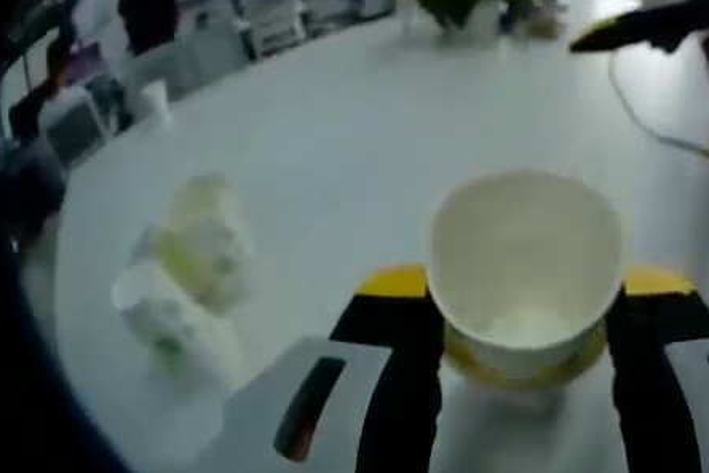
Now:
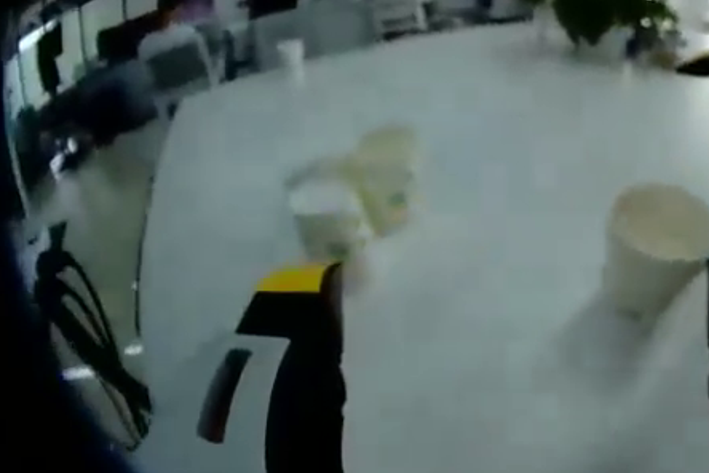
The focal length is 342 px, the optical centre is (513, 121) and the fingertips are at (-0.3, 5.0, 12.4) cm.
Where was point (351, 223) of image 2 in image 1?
[167, 313]
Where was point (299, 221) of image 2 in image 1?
[124, 317]
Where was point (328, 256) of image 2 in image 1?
[165, 353]
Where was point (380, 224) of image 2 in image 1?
[214, 299]
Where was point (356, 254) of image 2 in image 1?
[188, 347]
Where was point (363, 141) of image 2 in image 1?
[177, 201]
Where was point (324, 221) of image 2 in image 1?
[139, 315]
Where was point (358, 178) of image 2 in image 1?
[170, 251]
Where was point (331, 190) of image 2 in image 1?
[141, 276]
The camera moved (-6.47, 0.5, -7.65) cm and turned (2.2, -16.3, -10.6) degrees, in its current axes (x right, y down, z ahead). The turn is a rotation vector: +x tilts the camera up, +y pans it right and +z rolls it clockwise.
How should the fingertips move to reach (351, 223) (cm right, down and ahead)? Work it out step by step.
Same point in image 1: (167, 313)
Lens distortion: too large to triangulate
Estimated depth ≈ 21.8 cm
Right of the camera ≈ -11.7 cm
Down from the camera ≈ 7.3 cm
Offset = (right, down, depth) − fingertips = (-11.7, 7.3, 21.8) − (-0.3, 5.0, 12.4) = (-11.4, 2.3, 9.4) cm
Would the fingertips close on that exact spot? no
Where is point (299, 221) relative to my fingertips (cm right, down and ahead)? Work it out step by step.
Same point in image 1: (124, 317)
Lens distortion: too large to triangulate
Estimated depth ≈ 19.9 cm
Right of the camera ≈ -15.2 cm
Down from the camera ≈ 7.1 cm
Offset = (right, down, depth) − fingertips = (-15.2, 7.1, 19.9) − (-0.3, 5.0, 12.4) = (-14.9, 2.1, 7.5) cm
Would the fingertips close on that exact spot? no
